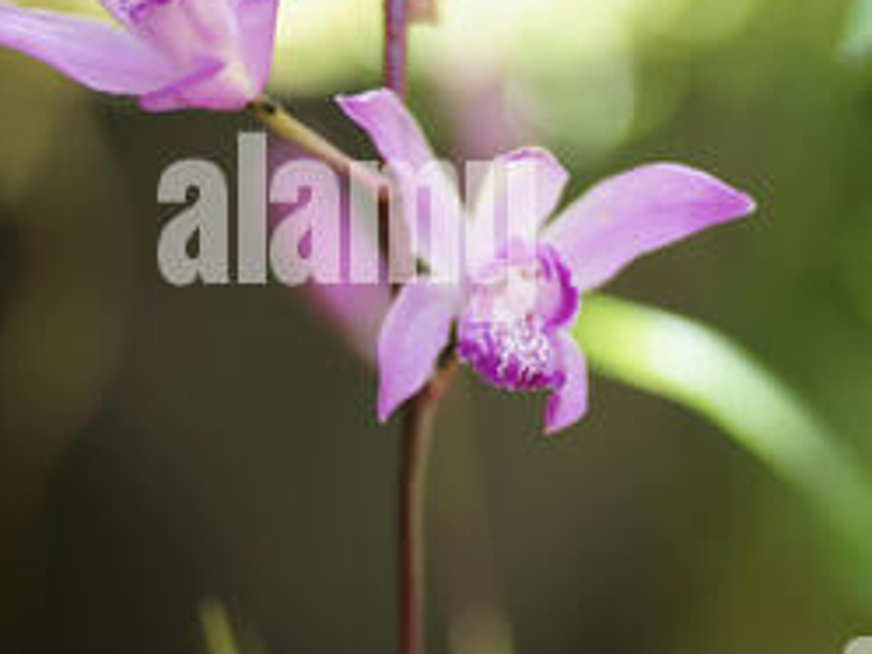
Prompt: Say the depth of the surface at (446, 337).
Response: The surface at (446, 337) sits about 25.9 centimeters away.

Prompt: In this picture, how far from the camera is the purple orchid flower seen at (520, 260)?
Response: I'd say 25.9 centimeters.

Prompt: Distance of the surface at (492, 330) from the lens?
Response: Depth: 25.5 centimeters.

